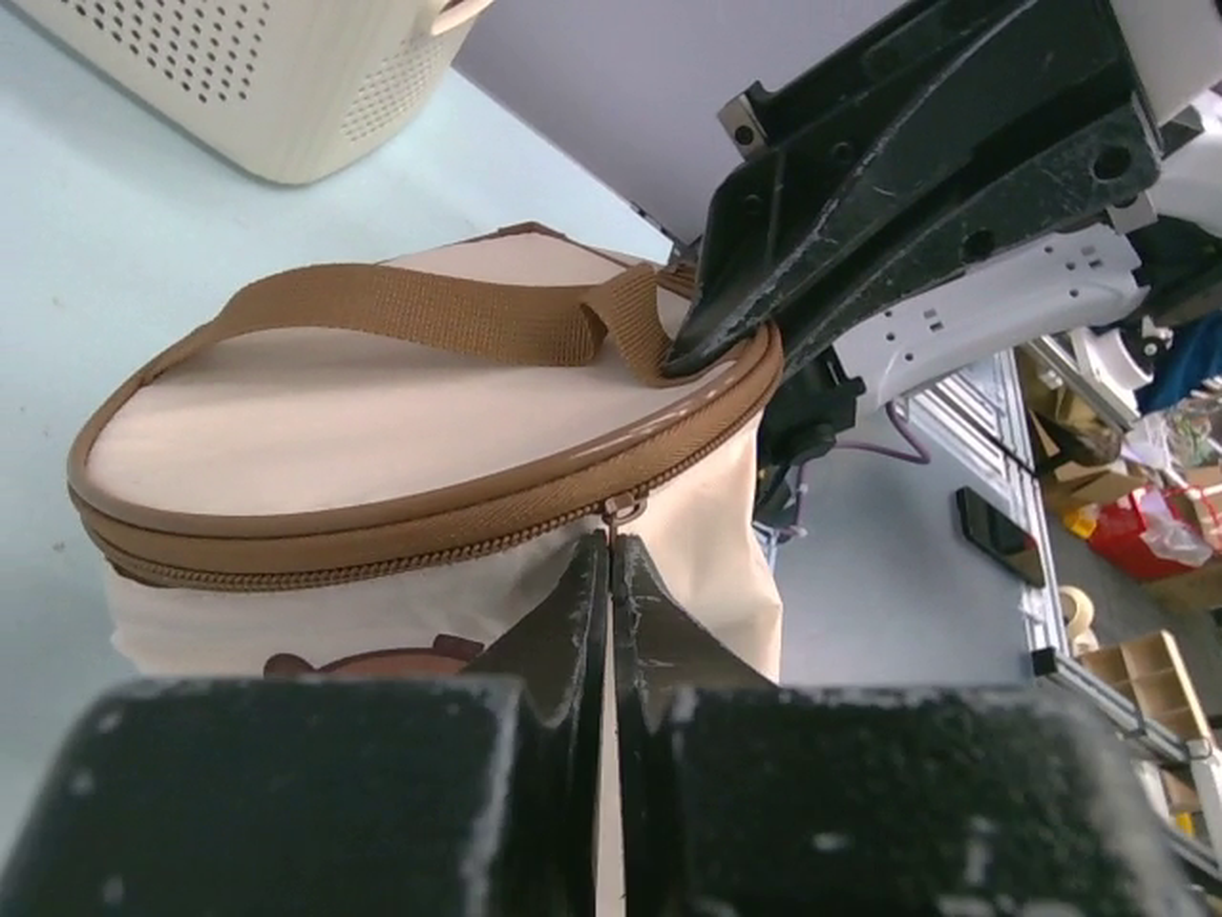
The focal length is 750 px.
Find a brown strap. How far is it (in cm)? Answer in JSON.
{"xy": [520, 325], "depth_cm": 19.6}
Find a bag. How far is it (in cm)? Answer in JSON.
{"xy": [358, 472], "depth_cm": 15.4}
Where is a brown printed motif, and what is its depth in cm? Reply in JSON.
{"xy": [379, 660], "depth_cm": 15.3}
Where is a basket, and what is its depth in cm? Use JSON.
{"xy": [291, 86], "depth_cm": 42.4}
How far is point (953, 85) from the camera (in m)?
0.17
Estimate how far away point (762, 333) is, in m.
0.18
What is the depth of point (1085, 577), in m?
2.92
